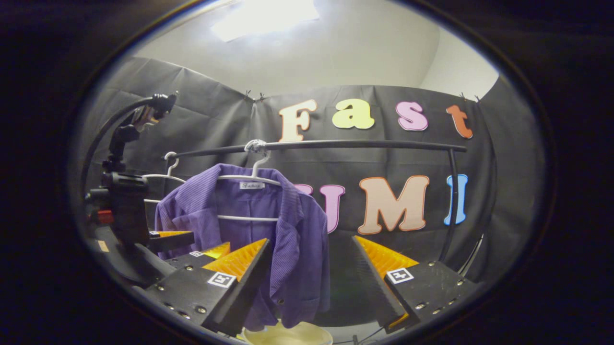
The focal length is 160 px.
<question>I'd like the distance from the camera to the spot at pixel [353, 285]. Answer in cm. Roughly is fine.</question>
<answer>Somewhere near 56 cm.</answer>
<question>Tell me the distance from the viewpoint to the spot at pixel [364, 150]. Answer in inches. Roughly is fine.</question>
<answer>Depth: 27 in.</answer>
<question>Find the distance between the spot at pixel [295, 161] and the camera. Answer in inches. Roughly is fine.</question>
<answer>I'd say 31 in.</answer>
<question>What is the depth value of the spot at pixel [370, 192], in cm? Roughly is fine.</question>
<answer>It's about 62 cm away.</answer>
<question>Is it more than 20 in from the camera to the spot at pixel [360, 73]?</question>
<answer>Yes</answer>
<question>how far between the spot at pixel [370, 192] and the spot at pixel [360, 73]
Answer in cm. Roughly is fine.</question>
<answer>It's about 100 cm.</answer>
